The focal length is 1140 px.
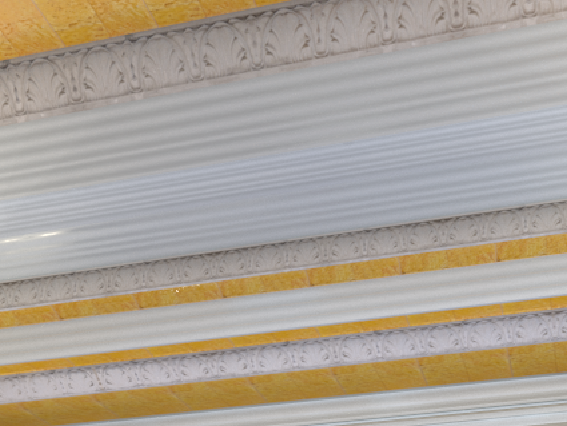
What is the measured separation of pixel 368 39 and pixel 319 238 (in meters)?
0.92

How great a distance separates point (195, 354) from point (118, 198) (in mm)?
857

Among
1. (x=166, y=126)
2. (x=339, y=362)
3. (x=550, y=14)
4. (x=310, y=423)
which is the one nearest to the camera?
(x=550, y=14)

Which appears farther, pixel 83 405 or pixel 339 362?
pixel 83 405

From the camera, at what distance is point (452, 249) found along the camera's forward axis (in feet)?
17.7

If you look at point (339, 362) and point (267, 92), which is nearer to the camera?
point (267, 92)

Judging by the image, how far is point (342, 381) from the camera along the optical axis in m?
5.99

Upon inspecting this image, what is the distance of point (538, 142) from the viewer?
5244mm

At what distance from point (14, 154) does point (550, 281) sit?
99.5 inches

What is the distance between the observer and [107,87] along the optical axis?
5431 mm

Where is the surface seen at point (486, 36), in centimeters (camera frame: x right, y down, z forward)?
(82, -67, 507)

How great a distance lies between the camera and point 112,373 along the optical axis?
598 centimetres

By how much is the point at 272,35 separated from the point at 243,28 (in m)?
0.13

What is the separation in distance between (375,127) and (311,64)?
37 cm

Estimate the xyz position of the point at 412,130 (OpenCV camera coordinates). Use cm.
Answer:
(54, -32, 518)

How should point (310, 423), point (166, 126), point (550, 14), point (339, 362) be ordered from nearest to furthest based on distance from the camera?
point (550, 14), point (166, 126), point (339, 362), point (310, 423)

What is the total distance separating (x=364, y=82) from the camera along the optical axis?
17.0 ft

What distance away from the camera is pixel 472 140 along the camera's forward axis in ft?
17.2

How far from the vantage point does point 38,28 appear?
5.34 m

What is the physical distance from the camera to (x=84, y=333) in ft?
19.3

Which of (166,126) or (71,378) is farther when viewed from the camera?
(71,378)

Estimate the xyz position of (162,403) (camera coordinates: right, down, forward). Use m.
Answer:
(-0.66, 1.01, 6.26)

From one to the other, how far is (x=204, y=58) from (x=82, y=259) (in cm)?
120
